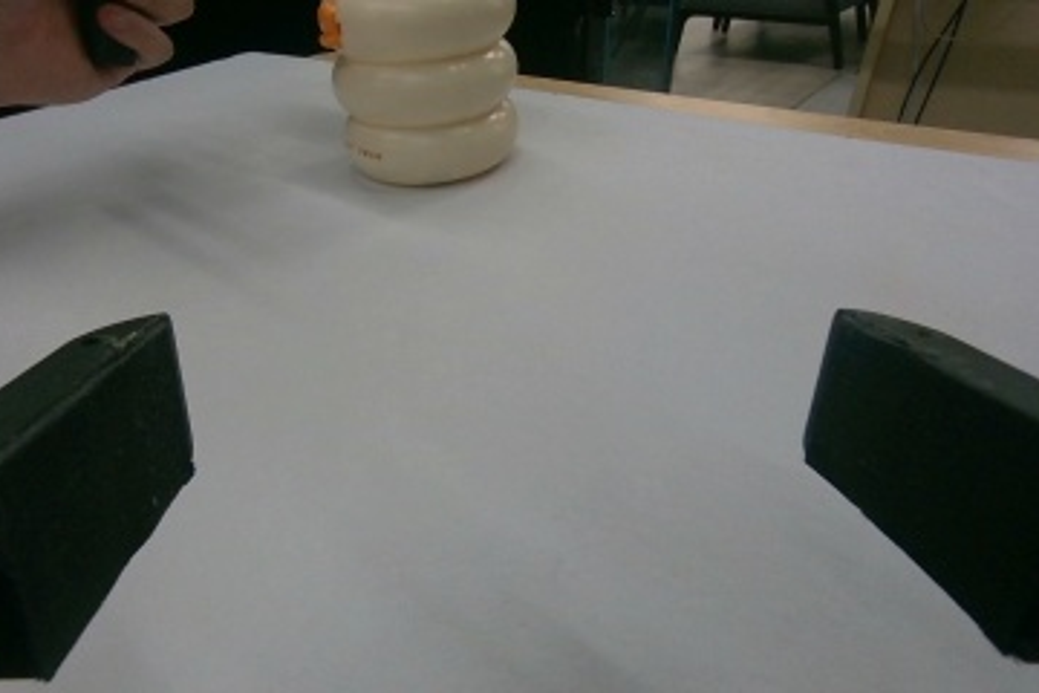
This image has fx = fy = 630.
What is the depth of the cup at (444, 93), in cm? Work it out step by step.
Actual span: about 9.3 cm
Edges: (336, 93), (509, 93)
Span in the image = 509 - 336 = 173 px
Distance = focal length * actual span / span in the image = 630 * 9.3 / 173 = 33.9 cm
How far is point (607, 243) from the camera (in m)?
0.282
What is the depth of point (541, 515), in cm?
16.7
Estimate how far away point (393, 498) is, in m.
0.176
